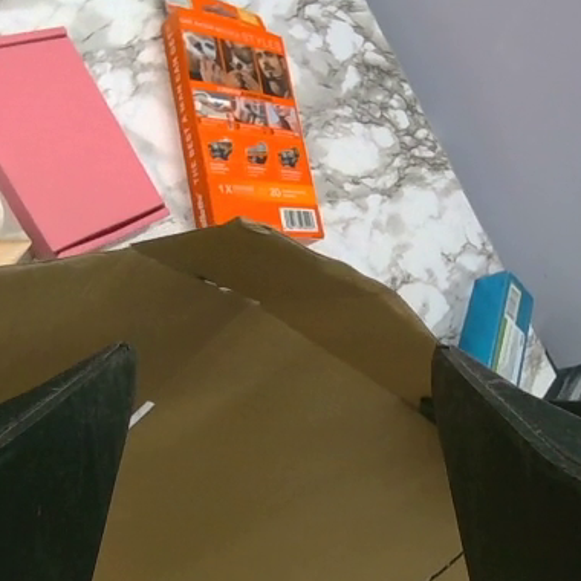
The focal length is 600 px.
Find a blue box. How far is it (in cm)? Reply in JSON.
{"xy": [502, 306], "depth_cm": 57.7}
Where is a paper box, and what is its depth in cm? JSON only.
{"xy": [19, 97], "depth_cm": 33.4}
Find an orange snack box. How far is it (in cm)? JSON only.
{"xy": [246, 161], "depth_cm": 43.2}
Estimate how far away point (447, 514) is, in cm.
30.6
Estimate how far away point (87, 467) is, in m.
0.118
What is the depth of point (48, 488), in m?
0.100
